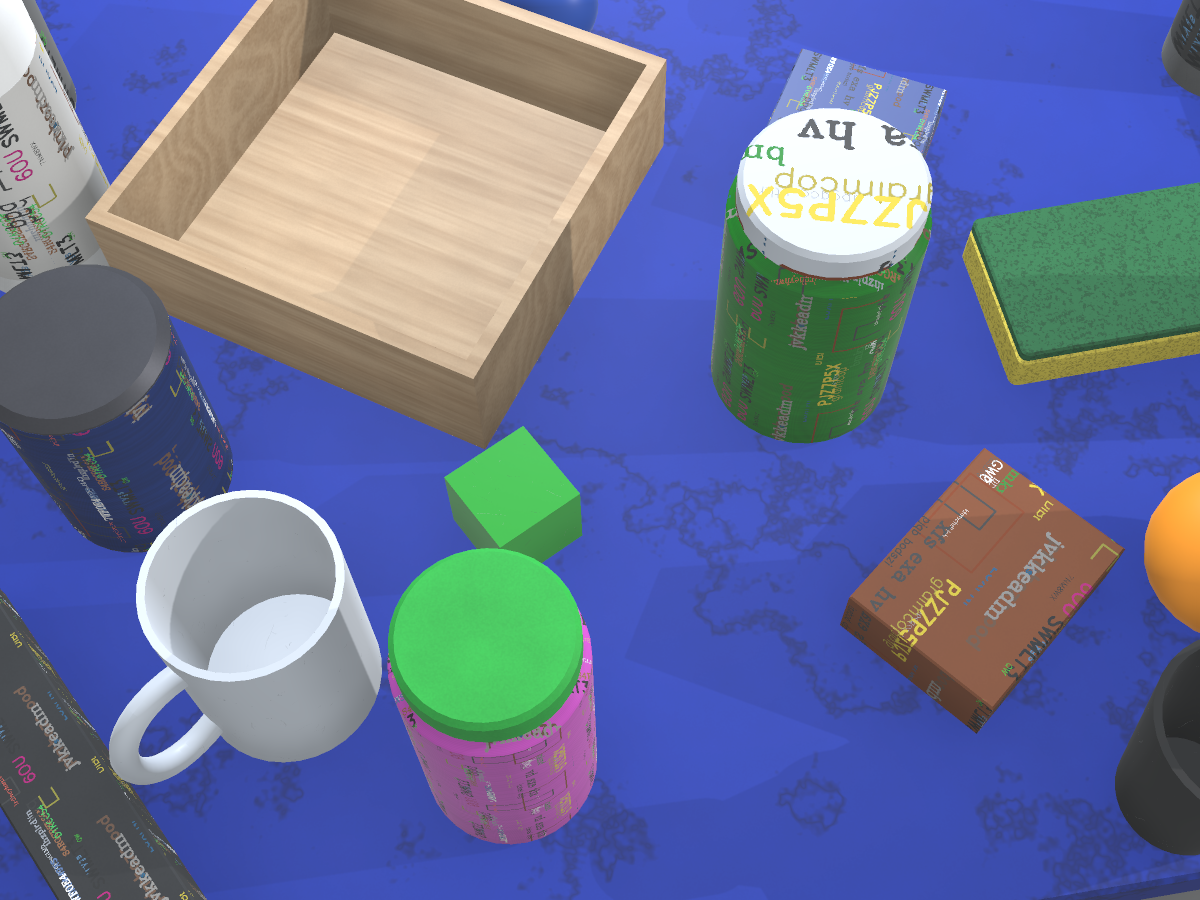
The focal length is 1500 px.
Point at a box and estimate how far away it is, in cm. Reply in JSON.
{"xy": [979, 588], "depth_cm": 58.6}
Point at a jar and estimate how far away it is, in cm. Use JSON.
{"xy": [496, 693], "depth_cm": 45.7}
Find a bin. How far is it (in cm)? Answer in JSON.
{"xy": [391, 193], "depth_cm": 71.5}
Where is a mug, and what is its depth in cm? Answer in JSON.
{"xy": [245, 617], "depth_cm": 61.2}
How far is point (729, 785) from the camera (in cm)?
58.1
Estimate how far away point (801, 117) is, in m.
0.56
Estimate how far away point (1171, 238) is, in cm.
66.8
